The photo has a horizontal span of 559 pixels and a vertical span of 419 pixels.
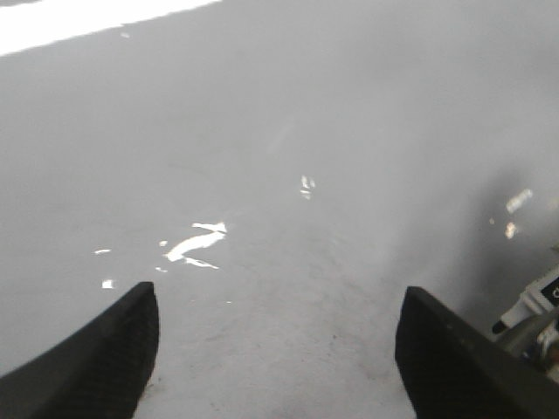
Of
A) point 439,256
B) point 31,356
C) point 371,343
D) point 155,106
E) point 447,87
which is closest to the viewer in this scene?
point 31,356

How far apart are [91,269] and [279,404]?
0.382 ft

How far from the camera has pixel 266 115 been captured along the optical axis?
0.251 meters

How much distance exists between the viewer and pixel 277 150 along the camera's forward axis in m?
0.251

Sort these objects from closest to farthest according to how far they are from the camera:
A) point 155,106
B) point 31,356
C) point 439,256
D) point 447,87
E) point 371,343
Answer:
point 31,356 < point 155,106 < point 371,343 < point 439,256 < point 447,87

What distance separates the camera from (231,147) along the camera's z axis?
0.781 ft

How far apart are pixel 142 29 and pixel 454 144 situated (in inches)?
8.59

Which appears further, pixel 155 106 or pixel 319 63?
pixel 319 63

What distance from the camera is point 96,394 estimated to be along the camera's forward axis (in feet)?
0.252

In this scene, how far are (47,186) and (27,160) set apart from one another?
0.047 feet

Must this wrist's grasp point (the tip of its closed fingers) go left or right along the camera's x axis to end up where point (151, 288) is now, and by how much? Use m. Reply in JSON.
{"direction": "left", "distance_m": 0.033}

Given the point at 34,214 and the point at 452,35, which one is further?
the point at 452,35

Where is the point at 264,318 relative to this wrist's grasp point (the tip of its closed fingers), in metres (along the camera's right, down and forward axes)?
(-0.008, 0.036, 0.118)

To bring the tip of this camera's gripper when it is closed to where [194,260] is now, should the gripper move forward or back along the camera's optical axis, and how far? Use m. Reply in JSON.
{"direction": "forward", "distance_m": 0.106}

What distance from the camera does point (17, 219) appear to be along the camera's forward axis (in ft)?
0.627

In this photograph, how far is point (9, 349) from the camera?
0.601 ft

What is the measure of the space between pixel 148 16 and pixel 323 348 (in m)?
0.201

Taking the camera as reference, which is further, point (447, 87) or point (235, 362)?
point (447, 87)

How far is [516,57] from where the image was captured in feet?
1.135

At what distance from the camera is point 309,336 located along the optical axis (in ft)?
0.785

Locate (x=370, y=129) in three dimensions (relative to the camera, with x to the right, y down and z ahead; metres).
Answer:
(0.060, -0.041, 0.283)

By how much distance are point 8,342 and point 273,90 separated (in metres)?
0.181

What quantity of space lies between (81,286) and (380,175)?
7.29 inches

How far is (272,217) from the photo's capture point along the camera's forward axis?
0.243m

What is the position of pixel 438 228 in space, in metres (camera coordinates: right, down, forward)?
(0.104, 0.024, 0.286)

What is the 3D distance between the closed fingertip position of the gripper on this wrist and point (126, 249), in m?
0.119

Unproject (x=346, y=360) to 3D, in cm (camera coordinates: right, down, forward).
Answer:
(3.7, 9.5, 24.4)
